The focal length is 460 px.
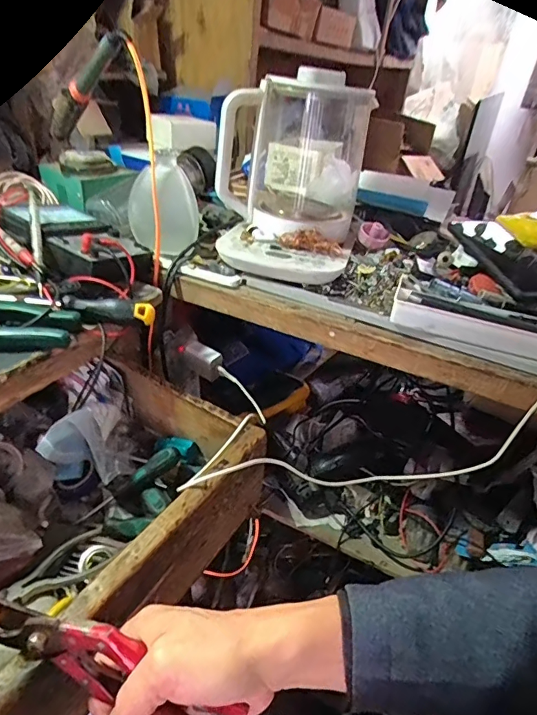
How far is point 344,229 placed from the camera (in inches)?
24.69

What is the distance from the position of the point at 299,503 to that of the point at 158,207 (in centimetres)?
50.7

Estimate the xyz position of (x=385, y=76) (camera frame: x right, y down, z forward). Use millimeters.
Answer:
(379, -912, 1501)

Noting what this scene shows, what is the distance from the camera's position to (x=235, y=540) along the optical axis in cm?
96.5

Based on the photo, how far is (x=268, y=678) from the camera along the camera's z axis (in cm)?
29.4

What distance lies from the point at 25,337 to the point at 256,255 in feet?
0.883

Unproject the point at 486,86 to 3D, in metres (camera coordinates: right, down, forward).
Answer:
(0.974, -1.211, 2.069)

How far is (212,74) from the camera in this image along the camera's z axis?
0.971m

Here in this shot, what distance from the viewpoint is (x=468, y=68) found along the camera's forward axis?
2.088 m

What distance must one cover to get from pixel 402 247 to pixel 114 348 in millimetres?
399

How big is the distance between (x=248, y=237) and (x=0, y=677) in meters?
0.499

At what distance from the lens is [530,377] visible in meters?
0.459

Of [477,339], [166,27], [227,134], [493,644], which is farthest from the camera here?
[166,27]

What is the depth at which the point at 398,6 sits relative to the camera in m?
1.316

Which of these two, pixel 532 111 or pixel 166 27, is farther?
pixel 532 111

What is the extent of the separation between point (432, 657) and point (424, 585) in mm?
43

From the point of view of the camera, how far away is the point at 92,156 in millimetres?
659

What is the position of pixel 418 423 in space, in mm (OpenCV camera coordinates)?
(260, 115, 802)

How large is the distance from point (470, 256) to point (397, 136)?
3.787ft

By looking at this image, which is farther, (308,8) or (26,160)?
(308,8)

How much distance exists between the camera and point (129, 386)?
58.2cm

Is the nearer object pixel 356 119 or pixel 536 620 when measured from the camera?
pixel 536 620

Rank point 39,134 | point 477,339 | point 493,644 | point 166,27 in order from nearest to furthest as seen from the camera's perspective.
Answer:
point 493,644 → point 477,339 → point 39,134 → point 166,27
